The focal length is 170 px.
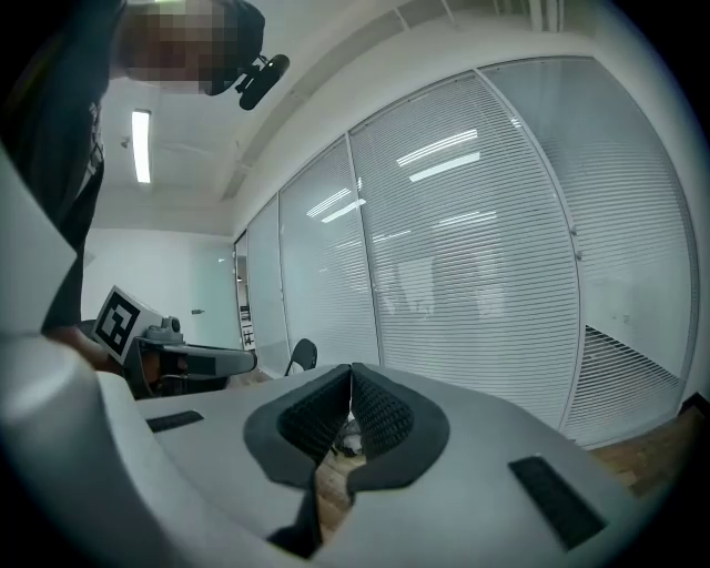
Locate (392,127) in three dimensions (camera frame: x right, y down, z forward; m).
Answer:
(0.276, -1.128, 0.951)

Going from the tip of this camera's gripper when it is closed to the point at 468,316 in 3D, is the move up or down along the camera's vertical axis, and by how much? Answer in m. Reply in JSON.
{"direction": "down", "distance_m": 0.129}

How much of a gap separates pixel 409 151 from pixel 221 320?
3956 millimetres

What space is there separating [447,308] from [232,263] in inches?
155.78

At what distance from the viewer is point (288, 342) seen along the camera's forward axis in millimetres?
1764

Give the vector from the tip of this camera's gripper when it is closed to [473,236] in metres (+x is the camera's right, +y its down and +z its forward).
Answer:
(0.607, -0.278, 0.623)

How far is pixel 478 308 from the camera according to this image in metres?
0.724

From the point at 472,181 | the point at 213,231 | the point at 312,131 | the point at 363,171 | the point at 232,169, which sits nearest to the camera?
the point at 472,181

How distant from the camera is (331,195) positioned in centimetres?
130.8

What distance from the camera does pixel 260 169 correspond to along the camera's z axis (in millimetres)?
2342

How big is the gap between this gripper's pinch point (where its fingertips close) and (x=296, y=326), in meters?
1.704

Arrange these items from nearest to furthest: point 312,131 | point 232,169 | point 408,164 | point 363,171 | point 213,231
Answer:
point 408,164 → point 363,171 → point 312,131 → point 232,169 → point 213,231

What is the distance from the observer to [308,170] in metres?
1.505

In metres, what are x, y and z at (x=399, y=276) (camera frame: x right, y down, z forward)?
(0.275, -0.028, 0.989)

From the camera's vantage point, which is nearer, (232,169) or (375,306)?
(375,306)

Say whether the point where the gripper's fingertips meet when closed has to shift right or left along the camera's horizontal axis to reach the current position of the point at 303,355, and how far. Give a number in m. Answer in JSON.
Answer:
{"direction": "left", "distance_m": 0.338}

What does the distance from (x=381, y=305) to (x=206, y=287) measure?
11.351ft

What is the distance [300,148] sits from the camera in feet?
5.247

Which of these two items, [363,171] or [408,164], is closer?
[408,164]

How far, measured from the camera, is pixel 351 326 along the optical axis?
1.211m

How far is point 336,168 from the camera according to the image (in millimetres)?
1269

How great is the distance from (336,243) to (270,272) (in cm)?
118.2

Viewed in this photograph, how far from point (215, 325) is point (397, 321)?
3.526m

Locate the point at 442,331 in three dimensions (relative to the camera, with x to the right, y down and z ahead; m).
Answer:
(0.483, 0.275, 0.843)

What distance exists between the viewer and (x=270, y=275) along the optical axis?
199.1 centimetres

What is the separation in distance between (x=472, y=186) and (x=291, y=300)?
1767mm

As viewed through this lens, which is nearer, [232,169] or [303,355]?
[303,355]
